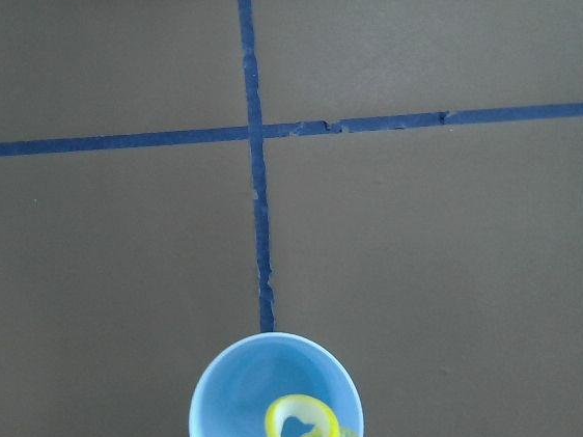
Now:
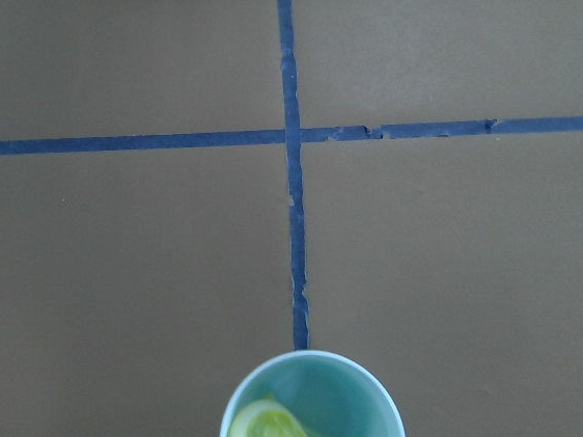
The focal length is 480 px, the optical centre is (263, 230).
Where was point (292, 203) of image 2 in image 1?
[256, 197]
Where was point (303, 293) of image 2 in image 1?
[268, 282]
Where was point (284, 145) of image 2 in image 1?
[248, 142]
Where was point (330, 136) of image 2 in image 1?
[291, 131]
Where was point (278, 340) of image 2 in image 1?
[246, 330]
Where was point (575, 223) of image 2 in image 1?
[526, 208]
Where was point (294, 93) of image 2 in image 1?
[255, 91]
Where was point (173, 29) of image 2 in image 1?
[138, 32]
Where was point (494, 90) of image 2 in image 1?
[447, 83]
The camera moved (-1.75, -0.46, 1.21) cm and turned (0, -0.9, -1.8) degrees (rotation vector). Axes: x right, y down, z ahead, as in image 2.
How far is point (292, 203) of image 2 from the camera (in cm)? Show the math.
In image 1: (256, 197)
Lens distortion: small
Corrected for the turn = (256, 197) rotated by (0, 0.9, 1.8) degrees = (265, 197)
Parallax in x = 265 - 292 = -27 px
Pixels from centre = 265 - 263 = 2 px
Depth = (focal length * move right - pixels from centre * move ahead) / parallax = (480 * (-1.75) - 2 * 1.21) / (-27) = (-840 - 2.42) / (-27) = -842.42 / (-27) = 31.2 cm
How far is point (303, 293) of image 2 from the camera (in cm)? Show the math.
In image 1: (268, 282)
Lens distortion: small
Corrected for the turn = (268, 282) rotated by (0, 0.9, 1.8) degrees = (274, 282)
Parallax in x = 274 - 303 = -29 px
Pixels from centre = 274 - 263 = 11 px
Depth = (focal length * move right - pixels from centre * move ahead) / parallax = (480 * (-1.75) - 11 * 1.21) / (-29) = (-840 - 13.31) / (-29) = -853.31 / (-29) = 29.4 cm
